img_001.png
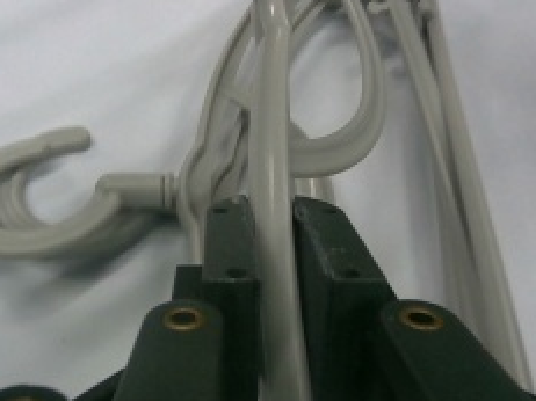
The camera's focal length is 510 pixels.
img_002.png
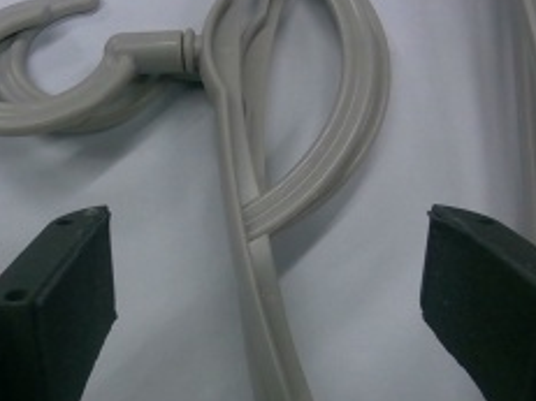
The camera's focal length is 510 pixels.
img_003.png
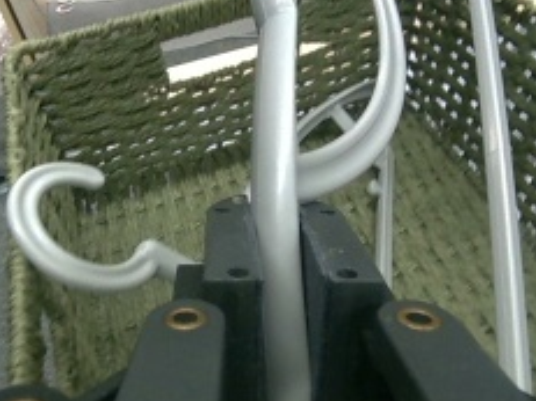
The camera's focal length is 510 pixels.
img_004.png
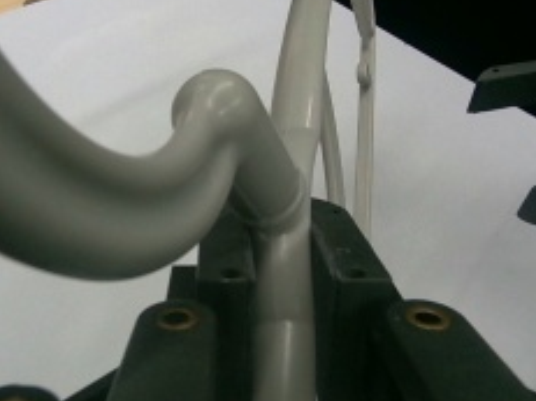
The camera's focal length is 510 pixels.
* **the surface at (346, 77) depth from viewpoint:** 485 mm.
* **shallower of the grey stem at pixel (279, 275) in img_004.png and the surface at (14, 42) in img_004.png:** The grey stem at pixel (279, 275) in img_004.png.
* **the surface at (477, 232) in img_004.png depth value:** 396 mm.
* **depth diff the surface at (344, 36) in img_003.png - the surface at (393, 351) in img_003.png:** 264 mm.
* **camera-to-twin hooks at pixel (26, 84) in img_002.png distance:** 167 mm.
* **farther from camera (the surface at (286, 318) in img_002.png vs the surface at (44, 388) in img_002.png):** The surface at (286, 318) in img_002.png.
